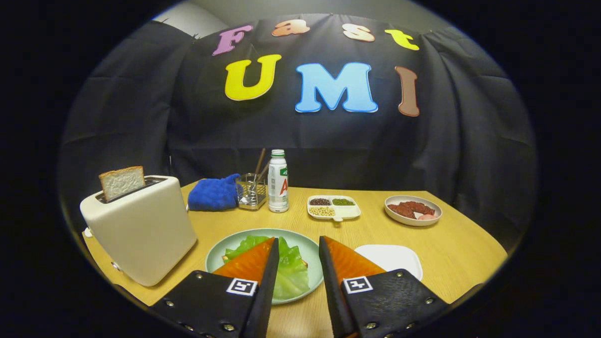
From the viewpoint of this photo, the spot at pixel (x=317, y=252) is 10.7 in away.
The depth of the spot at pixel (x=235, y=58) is 26.8 in.
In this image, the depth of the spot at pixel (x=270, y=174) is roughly 18.5 in.
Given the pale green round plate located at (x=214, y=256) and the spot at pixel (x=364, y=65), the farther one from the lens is the spot at pixel (x=364, y=65).
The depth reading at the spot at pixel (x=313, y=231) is 15.2 in.
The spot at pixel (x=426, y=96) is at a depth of 22.6 in.
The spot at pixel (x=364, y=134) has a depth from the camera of 26.0 in.
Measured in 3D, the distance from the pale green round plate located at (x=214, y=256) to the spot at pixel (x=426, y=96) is 42.1 in.
